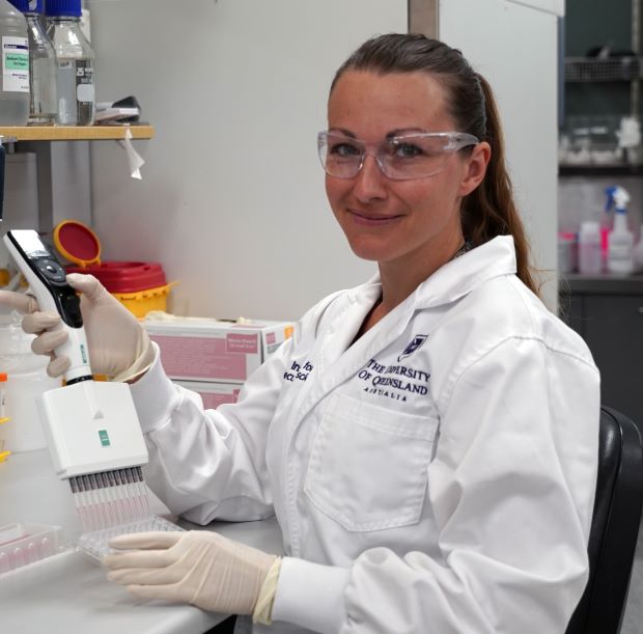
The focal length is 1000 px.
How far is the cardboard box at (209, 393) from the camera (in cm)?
191.4
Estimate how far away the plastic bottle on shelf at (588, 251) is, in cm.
379.7
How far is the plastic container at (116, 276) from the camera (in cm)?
205.3
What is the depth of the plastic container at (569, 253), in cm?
387.3
